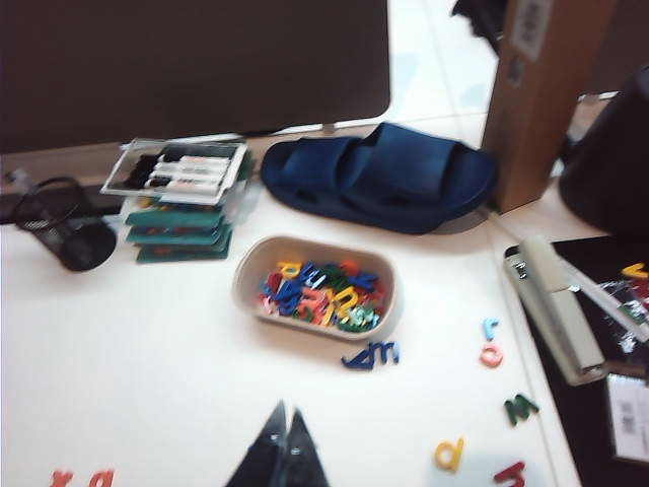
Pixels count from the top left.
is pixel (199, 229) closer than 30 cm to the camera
No.
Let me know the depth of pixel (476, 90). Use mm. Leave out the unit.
763
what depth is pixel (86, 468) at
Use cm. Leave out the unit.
48.0
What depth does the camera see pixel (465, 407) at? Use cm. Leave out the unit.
47.1
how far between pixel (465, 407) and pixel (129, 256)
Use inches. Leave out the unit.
18.7
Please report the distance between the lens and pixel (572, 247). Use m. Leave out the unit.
0.563
